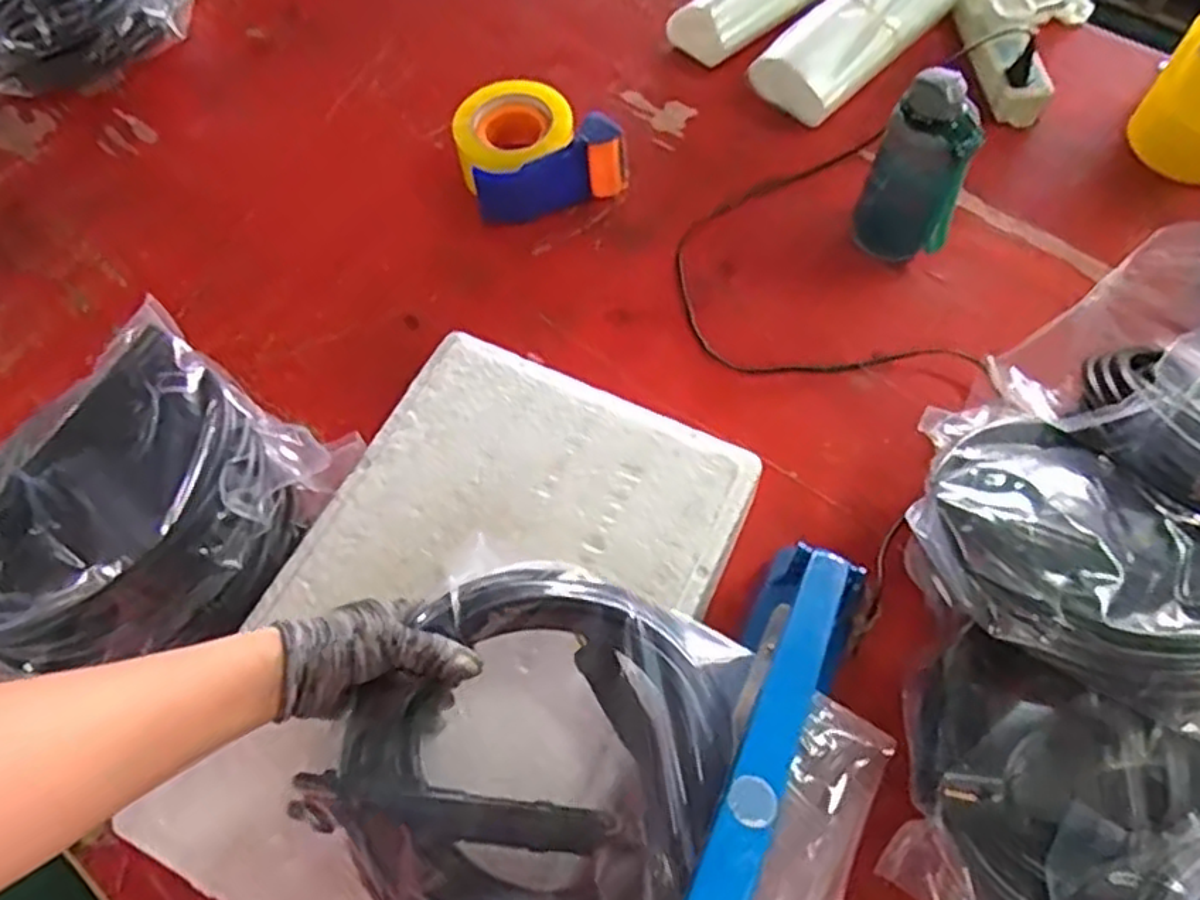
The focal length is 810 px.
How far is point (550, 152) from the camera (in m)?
0.764
